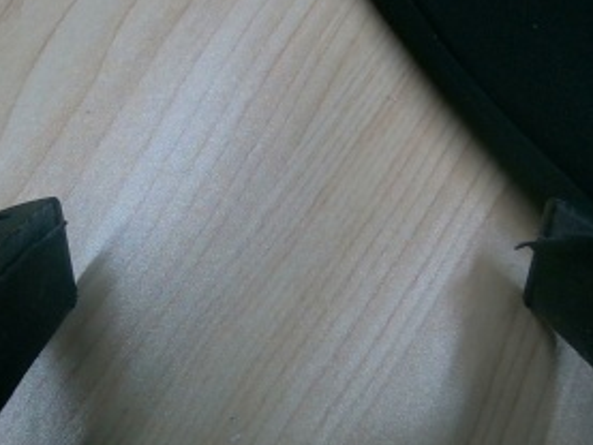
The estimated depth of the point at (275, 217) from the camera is 10 centimetres.
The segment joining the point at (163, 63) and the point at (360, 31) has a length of 5 centimetres.
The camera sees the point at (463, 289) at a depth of 10 centimetres.
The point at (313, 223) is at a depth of 10 centimetres.
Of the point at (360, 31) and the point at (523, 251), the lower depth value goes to the point at (523, 251).
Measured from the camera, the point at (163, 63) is 12 centimetres away.
